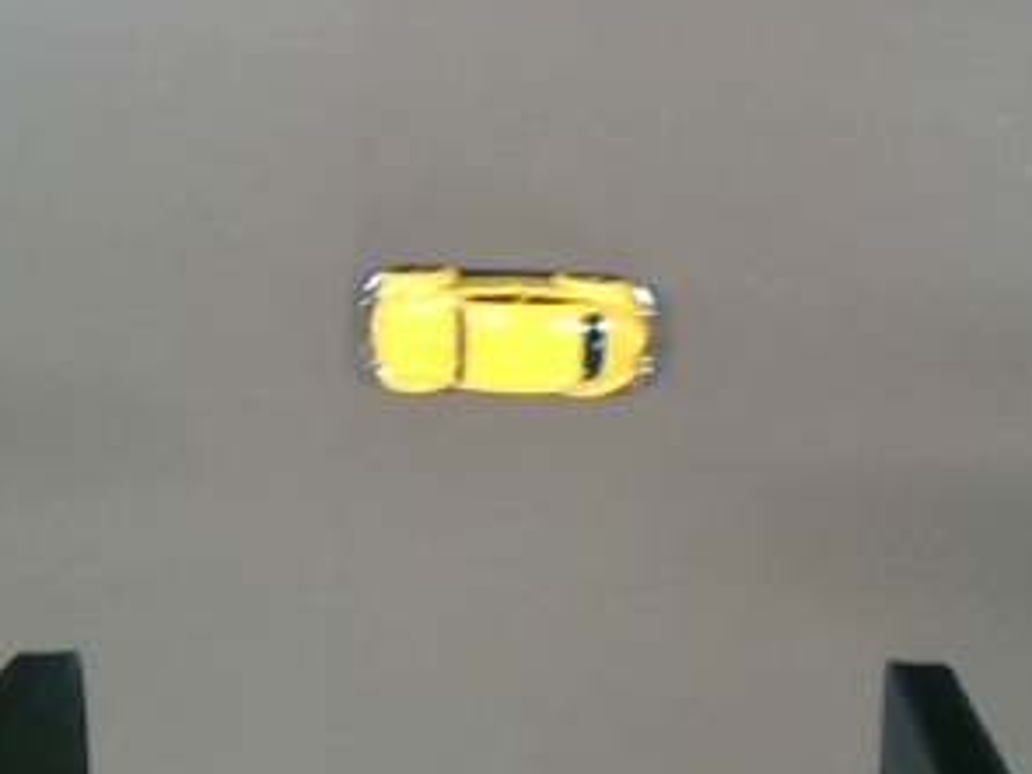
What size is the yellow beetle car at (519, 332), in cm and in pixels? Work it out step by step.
Physical size ≈ 11.1 cm
Opposite edges: (360, 326), (654, 338)
Size in pixels = sqrt((654 - 360)^2 + (338 - 326)^2) = 294 px
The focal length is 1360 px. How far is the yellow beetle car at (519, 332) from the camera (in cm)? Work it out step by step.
Distance from the camera = focal length * physical size / size in pixels = 1360 * 11.1 / 294 = 51.3 cm
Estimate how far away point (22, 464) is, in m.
0.541
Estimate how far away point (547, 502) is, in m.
0.540
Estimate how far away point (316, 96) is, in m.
0.521
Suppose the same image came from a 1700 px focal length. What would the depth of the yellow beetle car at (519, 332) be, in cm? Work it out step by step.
Distance from the camera = focal length * physical size / size in pixels = 1700 * 11.1 / 294 = 64.2 cm
